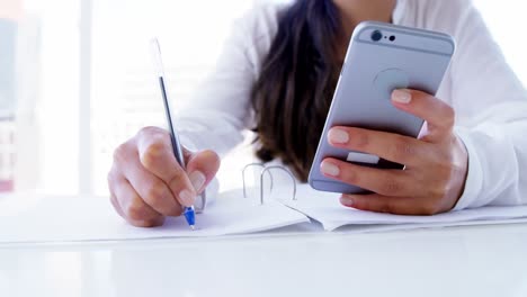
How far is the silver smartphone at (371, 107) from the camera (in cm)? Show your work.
Edges: (405, 26), (353, 194)
Real size parallel to the image plane ≈ 16.2 cm
Size in pixels = √((405 − 353)² + (194 − 26)²) = 176 px
Focal length ≈ 500 px
Distance from the camera = focal length × real size / size in pixels = 500 × 16.2 / 176 = 46.0 cm
